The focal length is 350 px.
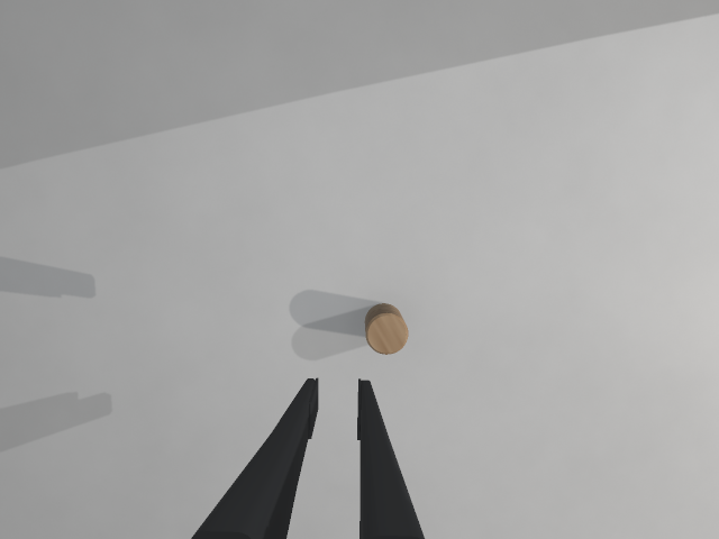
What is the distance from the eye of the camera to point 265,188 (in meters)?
0.21

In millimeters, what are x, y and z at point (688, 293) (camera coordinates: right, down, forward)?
(199, 15, 214)

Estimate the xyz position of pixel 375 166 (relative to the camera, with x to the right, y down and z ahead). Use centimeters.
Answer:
(0.9, -6.0, 20.4)

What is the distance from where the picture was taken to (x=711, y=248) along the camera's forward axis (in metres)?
0.21

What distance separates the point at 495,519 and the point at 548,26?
0.30 meters

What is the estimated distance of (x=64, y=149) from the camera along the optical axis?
0.665ft

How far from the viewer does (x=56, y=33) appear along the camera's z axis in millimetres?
196

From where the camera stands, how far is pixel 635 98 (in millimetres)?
200

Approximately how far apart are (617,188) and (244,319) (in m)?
0.23

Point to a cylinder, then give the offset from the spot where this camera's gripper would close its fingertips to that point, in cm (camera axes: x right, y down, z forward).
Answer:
[385, 329], offset (2.2, -1.4, 5.6)

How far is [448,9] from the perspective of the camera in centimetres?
19.5

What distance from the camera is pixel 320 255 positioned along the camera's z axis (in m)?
0.21

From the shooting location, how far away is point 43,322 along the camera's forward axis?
8.45 inches

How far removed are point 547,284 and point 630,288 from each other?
5.1 centimetres

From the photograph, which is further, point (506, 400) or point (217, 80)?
point (506, 400)

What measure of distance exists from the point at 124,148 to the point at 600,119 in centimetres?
27.4
